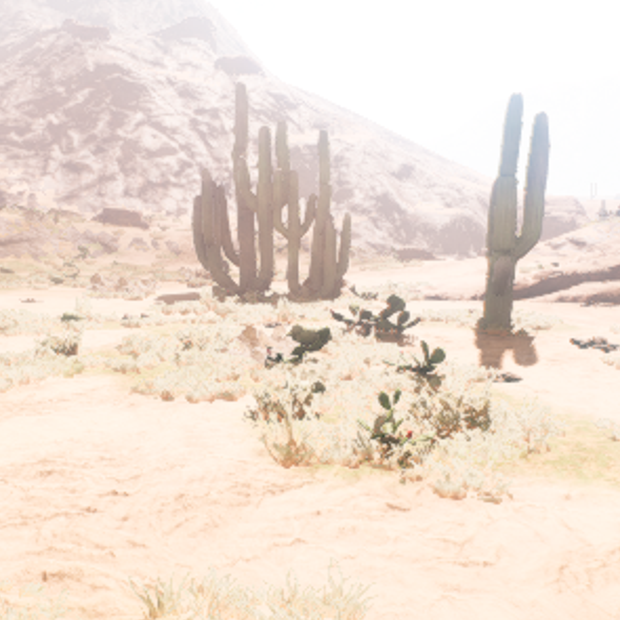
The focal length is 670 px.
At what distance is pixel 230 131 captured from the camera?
5358 cm

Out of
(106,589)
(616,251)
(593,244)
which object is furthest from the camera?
(593,244)

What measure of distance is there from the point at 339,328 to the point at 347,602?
729cm

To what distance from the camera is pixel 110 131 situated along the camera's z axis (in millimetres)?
50474

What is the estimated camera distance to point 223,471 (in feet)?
13.8

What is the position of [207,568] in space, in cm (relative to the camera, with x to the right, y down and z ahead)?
(-46, 113, 288)

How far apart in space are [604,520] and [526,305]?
459 inches

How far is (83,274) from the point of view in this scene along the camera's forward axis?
81.0ft

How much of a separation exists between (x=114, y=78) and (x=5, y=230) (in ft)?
108

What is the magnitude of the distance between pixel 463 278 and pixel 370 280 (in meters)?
3.08

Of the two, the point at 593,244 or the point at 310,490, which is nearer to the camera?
the point at 310,490

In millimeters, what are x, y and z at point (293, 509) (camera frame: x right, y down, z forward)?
(-101, 1087, 3618)

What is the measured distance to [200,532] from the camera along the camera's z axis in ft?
10.9

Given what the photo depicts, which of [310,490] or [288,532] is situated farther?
[310,490]

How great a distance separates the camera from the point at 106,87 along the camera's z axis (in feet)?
179

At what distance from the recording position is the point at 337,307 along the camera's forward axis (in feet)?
45.5

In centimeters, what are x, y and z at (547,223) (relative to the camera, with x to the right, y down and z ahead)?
(1490, -540, 4410)

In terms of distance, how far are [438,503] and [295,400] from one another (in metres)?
1.86

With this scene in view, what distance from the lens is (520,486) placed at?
4080mm

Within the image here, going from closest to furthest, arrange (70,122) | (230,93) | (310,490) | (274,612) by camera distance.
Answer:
(274,612) < (310,490) < (70,122) < (230,93)

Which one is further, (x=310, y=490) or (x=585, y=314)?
(x=585, y=314)

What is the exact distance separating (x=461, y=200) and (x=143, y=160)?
24.1m

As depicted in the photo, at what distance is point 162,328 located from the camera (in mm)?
10169
